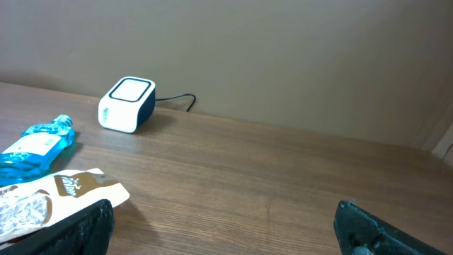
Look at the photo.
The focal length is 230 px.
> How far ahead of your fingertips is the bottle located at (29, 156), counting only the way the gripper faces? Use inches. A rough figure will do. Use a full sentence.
Looking down the gripper's axis, the fingertips are behind the bottle located at (29, 156) by 8 in.
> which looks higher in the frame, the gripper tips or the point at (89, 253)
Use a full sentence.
The gripper tips are higher in the frame.
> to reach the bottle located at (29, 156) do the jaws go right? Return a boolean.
false
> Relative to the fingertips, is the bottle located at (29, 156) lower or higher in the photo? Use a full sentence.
The bottle located at (29, 156) is higher in the photo.
